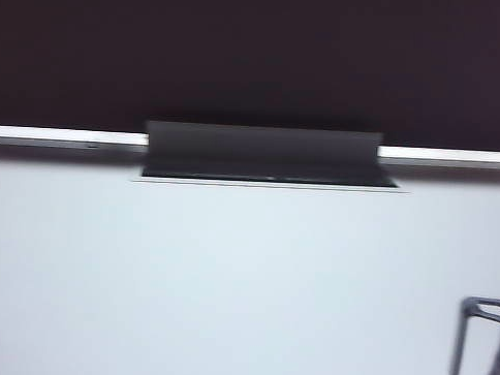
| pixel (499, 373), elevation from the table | 0.042 meters. |
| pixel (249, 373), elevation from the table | 0.000 meters. |
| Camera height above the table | 0.241 meters. |
